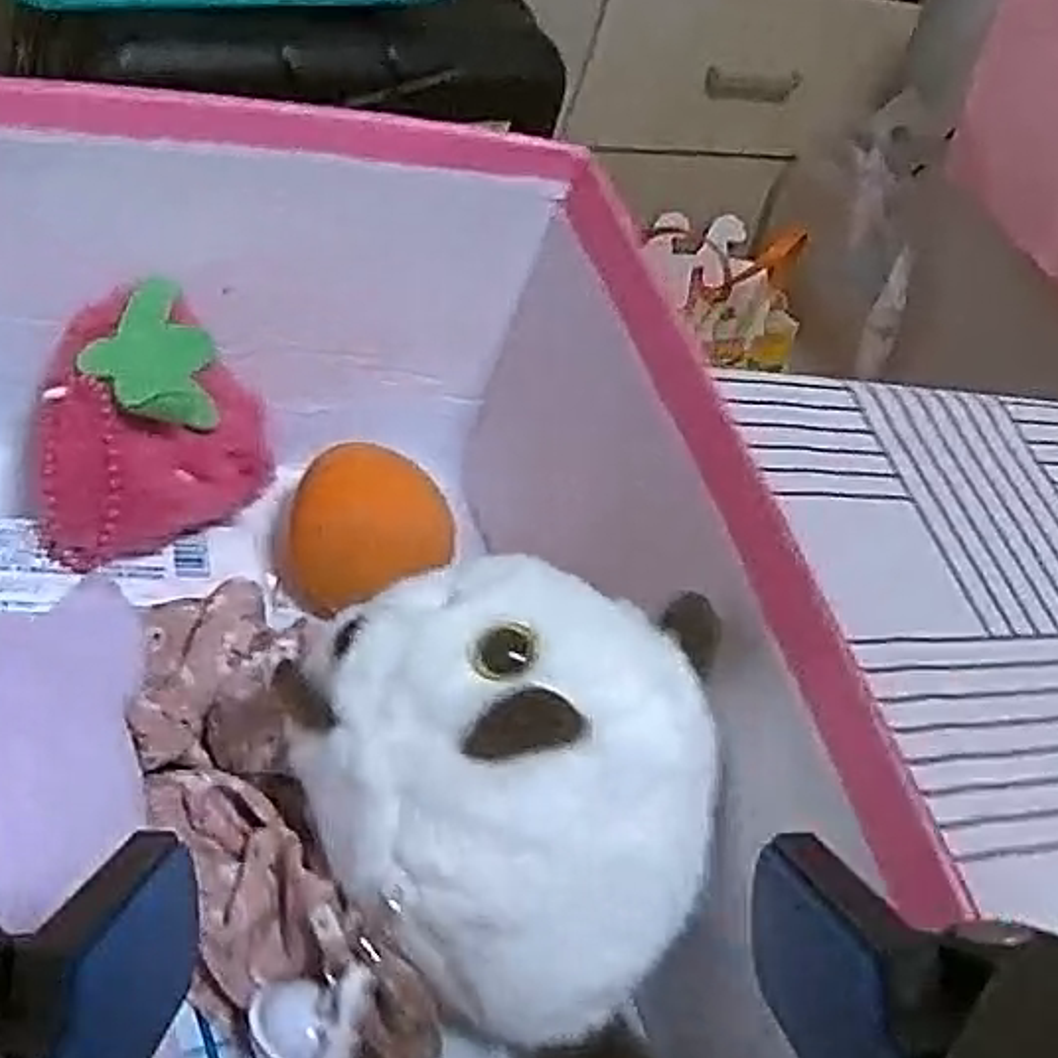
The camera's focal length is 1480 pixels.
If a waterline drawn on the image rose steadily from its bottom edge, which of the red strawberry plush located at (152, 437) or the round white plush located at (537, 883) would it reach first?
a: the red strawberry plush
b: the round white plush
Answer: b: the round white plush
A horizontal line sweeps up the photo from the bottom edge. Which of the round white plush located at (537, 883) or the red strawberry plush located at (152, 437) does it touch first?
a: the red strawberry plush
b: the round white plush
Answer: b: the round white plush
Which way should the camera turn, right or left, for the red strawberry plush located at (152, 437) to still be visible after whatever is at the centre of the current view has left the frame?
a: right
b: left
Answer: b: left
After a top-bottom mirror of this image, would the red strawberry plush located at (152, 437) sit in the left or right half?
a: right
b: left
Answer: b: left
